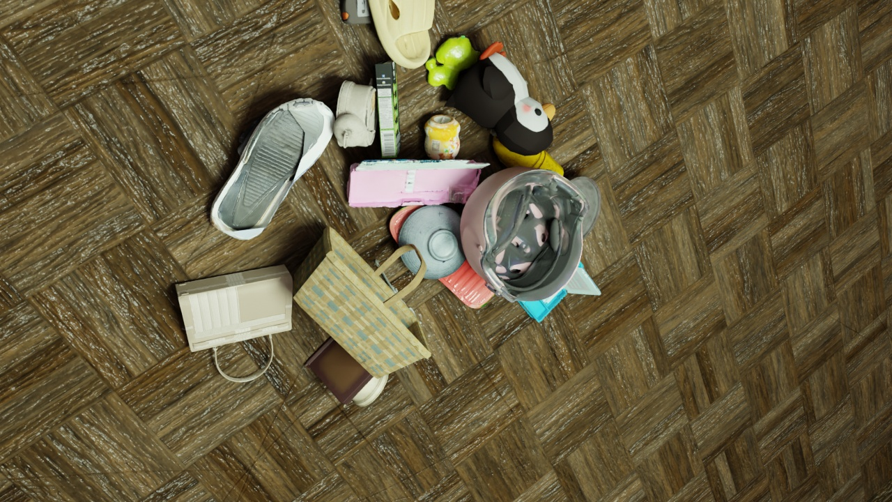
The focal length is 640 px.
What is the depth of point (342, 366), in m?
1.144
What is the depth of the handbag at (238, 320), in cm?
107.8
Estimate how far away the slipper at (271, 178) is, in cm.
101.2
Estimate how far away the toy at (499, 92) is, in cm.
110.0
